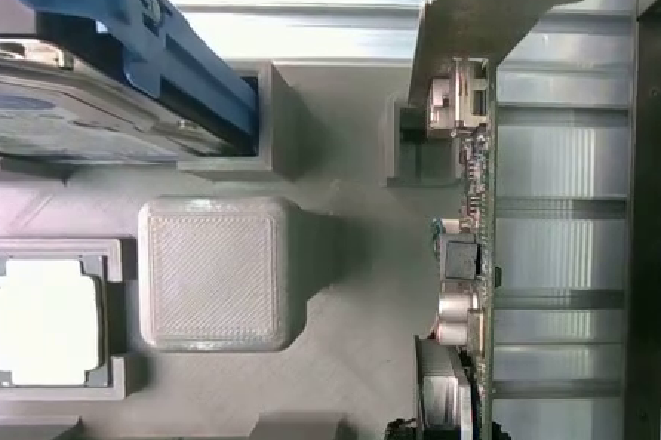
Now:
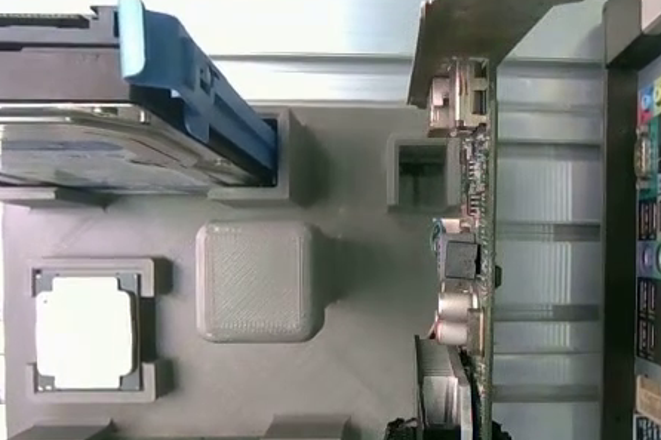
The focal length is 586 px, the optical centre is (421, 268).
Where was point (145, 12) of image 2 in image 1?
out of view
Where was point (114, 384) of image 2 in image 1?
[80, 380]
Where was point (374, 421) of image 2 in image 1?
[372, 420]
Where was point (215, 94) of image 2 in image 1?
[167, 35]
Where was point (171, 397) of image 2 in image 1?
[144, 394]
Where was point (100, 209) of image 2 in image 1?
[59, 182]
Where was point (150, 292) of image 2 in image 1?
[118, 277]
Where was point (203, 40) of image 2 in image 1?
out of view
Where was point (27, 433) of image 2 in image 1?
out of view
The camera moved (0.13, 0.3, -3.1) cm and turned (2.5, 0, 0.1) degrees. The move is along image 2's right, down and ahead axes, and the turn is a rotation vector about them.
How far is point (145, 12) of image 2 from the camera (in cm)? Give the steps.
In image 1: out of view, so can't triangulate
Depth by eye ≈ 11.5 cm
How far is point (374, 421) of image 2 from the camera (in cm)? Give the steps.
In image 1: (372, 420)
Lens distortion: small
With the camera's turn undone = (372, 420) rotated by (-2.5, 0, -0.1) degrees = (372, 448)
Disparity in y = 448 − 421 = 27 px
Pixels from centre = 448 − 268 = 180 px
Depth = (focal length × move down − pixels from centre × move ahead) ÷ disparity = (586 × 0.3 − 180 × (-3.1)) ÷ 27 = (175.8 − (-558)) ÷ 27 = 733.8 ÷ 27 = 27.2 cm
